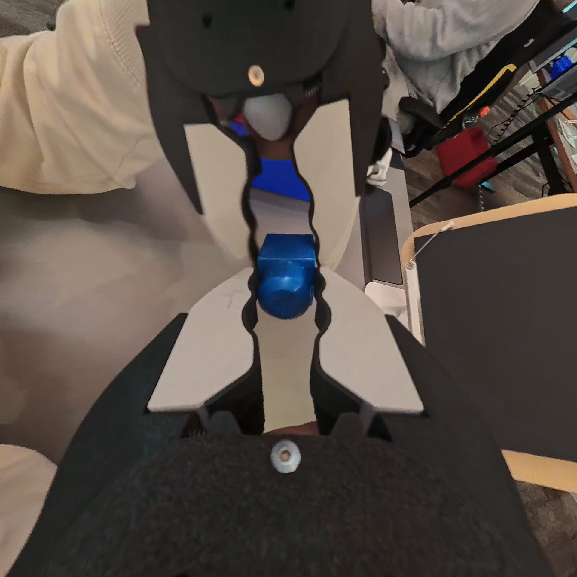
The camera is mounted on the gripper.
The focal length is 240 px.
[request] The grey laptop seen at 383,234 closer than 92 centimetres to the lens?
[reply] yes
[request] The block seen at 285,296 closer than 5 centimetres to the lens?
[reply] no
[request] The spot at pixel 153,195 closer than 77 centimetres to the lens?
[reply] yes
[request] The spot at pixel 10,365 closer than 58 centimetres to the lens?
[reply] yes
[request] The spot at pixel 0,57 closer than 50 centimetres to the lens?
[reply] yes
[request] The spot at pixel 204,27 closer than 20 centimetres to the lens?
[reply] yes
